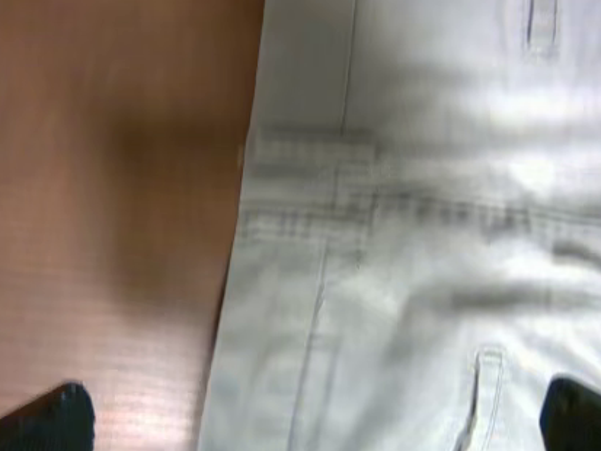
(1) What distance is the surface at (434, 210) from the camera at in m? Just the number.
Solution: 0.200
(2) How far does the surface at (104, 421) lie from the point of view of this shot in m? Just the number.
Solution: 0.177
(3) i need the depth for the surface at (184, 381)
(Unit: m) Just the number.
Solution: 0.182
(4) Give the depth of the surface at (19, 256) relative to the camera. (Unit: m) Just the number.
Solution: 0.173
(5) Camera distance of the surface at (307, 358) in m? Just the number.
Solution: 0.190
(6) Could you estimate how far the surface at (363, 223) is from the camera in m? Just the number.
Solution: 0.195
(7) how far away is the surface at (56, 242) from the camera in this shot
(Unit: m) Just the number.
Solution: 0.175
